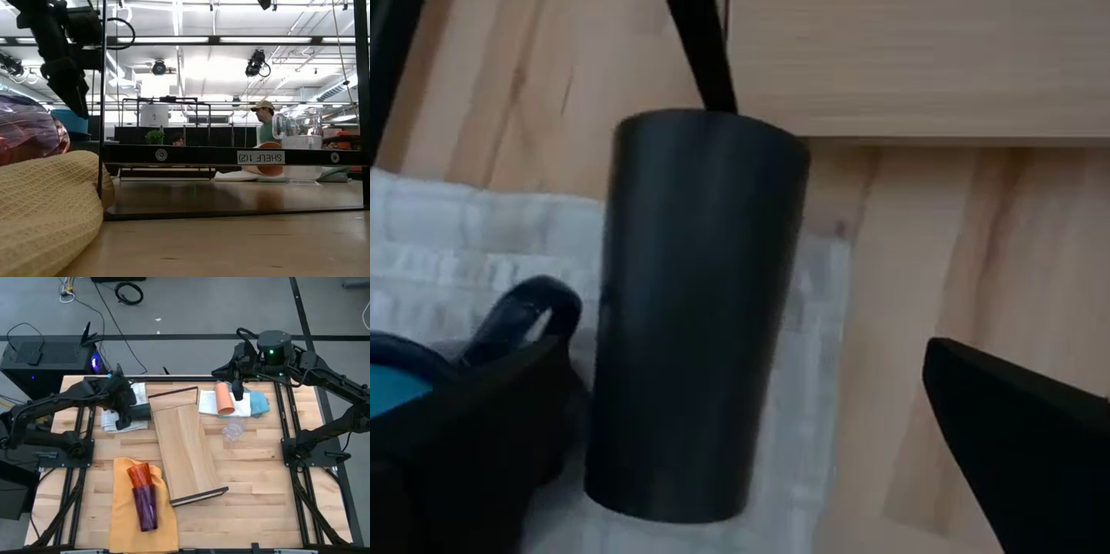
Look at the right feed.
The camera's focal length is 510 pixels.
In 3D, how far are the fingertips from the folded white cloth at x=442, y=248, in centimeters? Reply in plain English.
The folded white cloth at x=442, y=248 is located 20.2 cm from the end effector's fingertips.
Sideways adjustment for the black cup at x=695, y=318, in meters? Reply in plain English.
For the fingers to line up with the black cup at x=695, y=318, the hand should shift 0.016 m left.
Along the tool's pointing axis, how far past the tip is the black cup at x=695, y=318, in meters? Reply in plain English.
Along the tool axis, the black cup at x=695, y=318 sits beyond the tool tip by 0.061 m.
